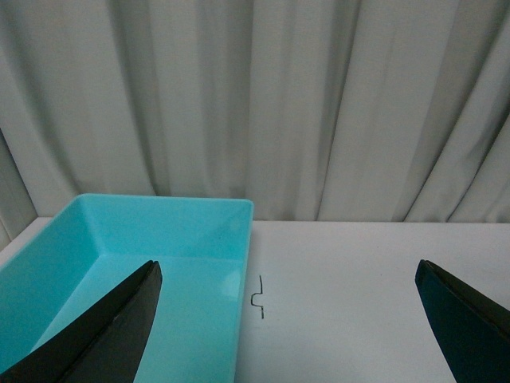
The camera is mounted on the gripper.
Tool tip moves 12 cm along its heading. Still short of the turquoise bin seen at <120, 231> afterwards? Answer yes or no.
yes
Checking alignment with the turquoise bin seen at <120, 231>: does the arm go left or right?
left
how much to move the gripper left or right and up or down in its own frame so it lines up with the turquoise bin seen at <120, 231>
left: 20.1 cm; down: 20.3 cm
